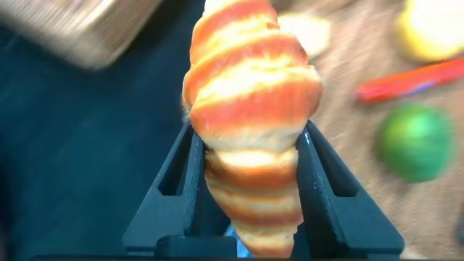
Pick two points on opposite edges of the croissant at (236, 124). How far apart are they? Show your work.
True span: about 4.5 cm
Opposite edges: (189, 117), (299, 134)
Span in the image = sqrt((299 - 189)^2 + (134 - 117)^2) = 111 px
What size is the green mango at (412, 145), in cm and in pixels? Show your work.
True span: about 7.5 cm
Opposite edges: (393, 170), (441, 112)
Span in the image = sqrt((441 - 393)^2 + (170 - 112)^2) = 75 px
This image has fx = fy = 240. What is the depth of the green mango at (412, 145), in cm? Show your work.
Depth = focal length * true span / span in the image = 240 * 7.5 / 75 = 24.0 cm
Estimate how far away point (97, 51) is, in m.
0.228
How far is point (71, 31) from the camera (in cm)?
19.0
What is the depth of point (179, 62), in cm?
26.8
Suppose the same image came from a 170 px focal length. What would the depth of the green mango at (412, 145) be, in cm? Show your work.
Depth = focal length * true span / span in the image = 170 * 7.5 / 75 = 17.0 cm
